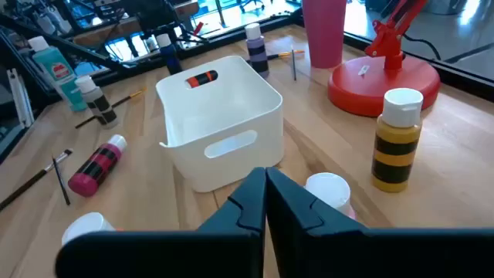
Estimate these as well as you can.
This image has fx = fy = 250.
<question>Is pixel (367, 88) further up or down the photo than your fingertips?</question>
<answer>up</answer>
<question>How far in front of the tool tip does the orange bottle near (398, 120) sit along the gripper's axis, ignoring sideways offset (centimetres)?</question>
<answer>9.3 cm</answer>
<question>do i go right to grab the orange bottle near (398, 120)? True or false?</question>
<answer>true</answer>
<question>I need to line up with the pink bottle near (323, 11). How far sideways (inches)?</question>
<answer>4.6 in to the right</answer>
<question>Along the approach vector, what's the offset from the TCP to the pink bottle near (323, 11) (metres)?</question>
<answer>0.368 m</answer>
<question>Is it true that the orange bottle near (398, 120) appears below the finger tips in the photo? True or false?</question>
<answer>false</answer>
